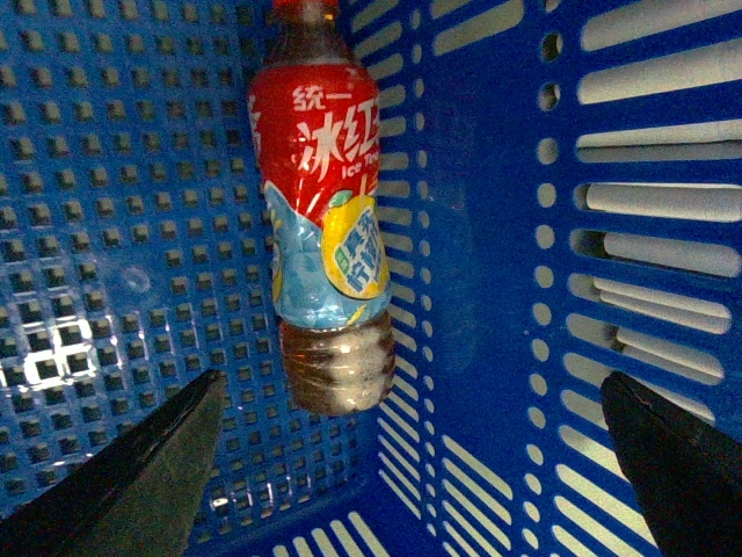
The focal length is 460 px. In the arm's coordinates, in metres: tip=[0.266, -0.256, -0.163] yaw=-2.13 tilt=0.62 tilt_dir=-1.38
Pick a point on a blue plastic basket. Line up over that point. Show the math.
Blue plastic basket: at (104, 175)
Where the gripper would land: (231, 287)
Offset right in the image ≈ -0.061 m
Offset up in the image ≈ 0.058 m
Image right, in the arm's axes = (cos(yaw), sin(yaw)) = (cos(-2.13), sin(-2.13)) = (-0.531, -0.848)
Image up, in the arm's axes = (-sin(yaw), cos(yaw)) = (0.848, -0.531)
Move = offset right · image right + offset up · image up = -0.061 · (-0.531, -0.848) + 0.058 · (0.848, -0.531) = (0.082, 0.021) m
Goal = tip + move = (0.266, -0.256) + (0.082, 0.021) = (0.348, -0.235) m
Distance to move = √(0.082² + 0.021²) = 0.085 m
Lined up before moving (within 0.02 m)? 0.085 ≥ 0.02, so no
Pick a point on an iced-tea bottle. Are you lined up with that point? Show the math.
Iced-tea bottle: at (326, 219)
Where the gripper would land: (231, 287)
Offset right in the image ≈ 0.031 m
Offset up in the image ≈ 0.038 m
Image right, in the arm's axes = (cos(yaw), sin(yaw)) = (cos(-2.13), sin(-2.13)) = (-0.531, -0.848)
Image up, in the arm's axes = (-sin(yaw), cos(yaw)) = (0.848, -0.531)
Move = offset right · image right + offset up · image up = 0.031 · (-0.531, -0.848) + 0.038 · (0.848, -0.531) = (0.016, -0.046) m
Goal = tip + move = (0.266, -0.256) + (0.016, -0.046) = (0.282, -0.302) m
Distance to move = √(0.016² + (-0.046)²) = 0.049 m
Lined up (within 0.02 m)? 0.049 ≥ 0.02, so no
